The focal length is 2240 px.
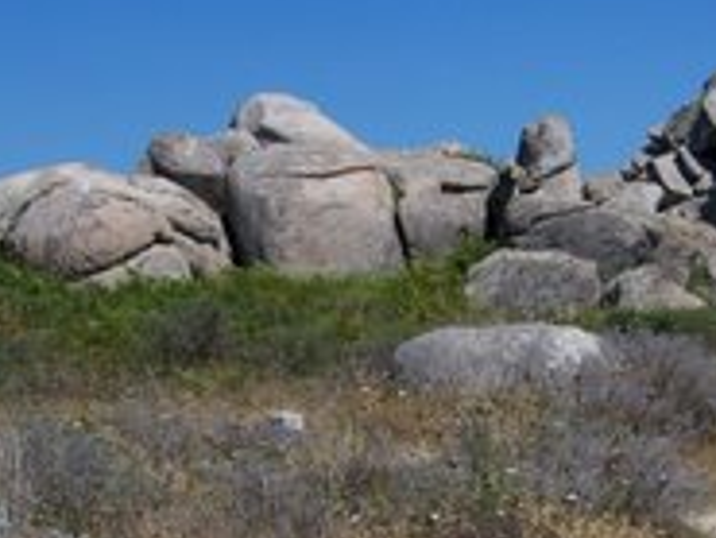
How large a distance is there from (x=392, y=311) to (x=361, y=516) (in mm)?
17756

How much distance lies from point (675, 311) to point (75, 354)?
9847 millimetres

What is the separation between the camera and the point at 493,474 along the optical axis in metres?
13.5

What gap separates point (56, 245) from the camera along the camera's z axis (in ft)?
128

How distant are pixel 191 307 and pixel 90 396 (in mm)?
5005

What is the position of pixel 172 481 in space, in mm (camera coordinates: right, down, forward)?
(-1139, 1321, 13912)

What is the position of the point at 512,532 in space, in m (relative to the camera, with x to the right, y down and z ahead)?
(0.85, 1.44, 12.17)

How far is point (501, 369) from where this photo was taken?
2175 centimetres

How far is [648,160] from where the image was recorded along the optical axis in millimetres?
73697

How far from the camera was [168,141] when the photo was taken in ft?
154

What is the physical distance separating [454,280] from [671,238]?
6.44 metres

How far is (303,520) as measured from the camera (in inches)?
484

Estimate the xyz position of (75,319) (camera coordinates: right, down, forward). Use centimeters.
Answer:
(-334, 61, 2688)

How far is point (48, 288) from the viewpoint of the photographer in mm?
34322

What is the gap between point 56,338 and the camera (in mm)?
25360

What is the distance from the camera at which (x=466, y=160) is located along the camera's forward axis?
48432 mm
